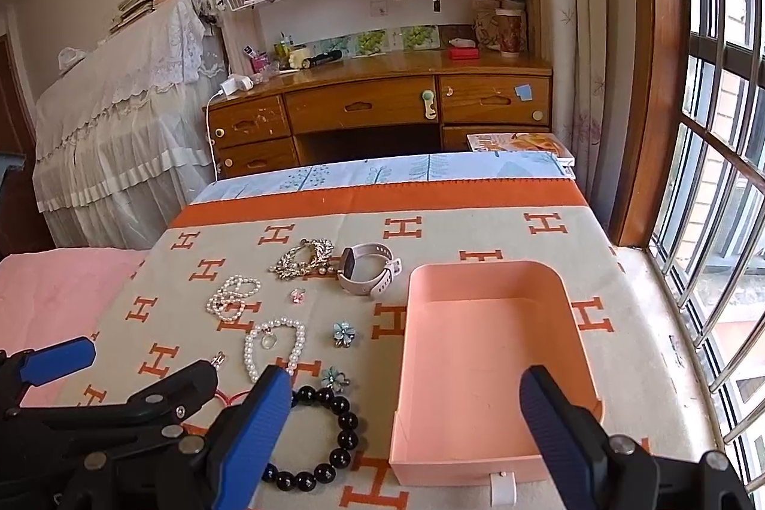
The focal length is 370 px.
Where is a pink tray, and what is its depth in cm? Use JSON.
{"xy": [482, 322], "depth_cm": 31.9}
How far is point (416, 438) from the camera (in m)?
0.243
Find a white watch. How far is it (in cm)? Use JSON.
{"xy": [375, 284], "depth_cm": 35.9}
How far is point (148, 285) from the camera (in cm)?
42.9
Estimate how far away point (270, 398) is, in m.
0.099
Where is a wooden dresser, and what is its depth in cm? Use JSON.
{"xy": [352, 109], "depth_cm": 105.7}
